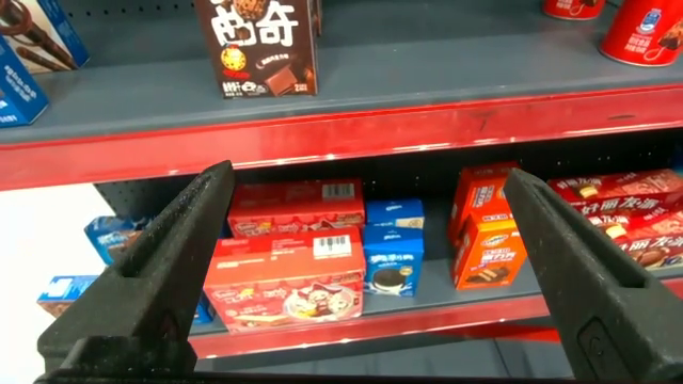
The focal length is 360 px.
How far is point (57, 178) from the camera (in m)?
0.320
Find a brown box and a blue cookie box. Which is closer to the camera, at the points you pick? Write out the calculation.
Brown box: at (261, 43), depth ≈ 29.0 cm
Blue cookie box: at (392, 261), depth ≈ 57.5 cm
Compare the depths: 29.0 < 57.5
Closer: brown box
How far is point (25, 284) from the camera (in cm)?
72.1
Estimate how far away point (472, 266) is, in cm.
59.3
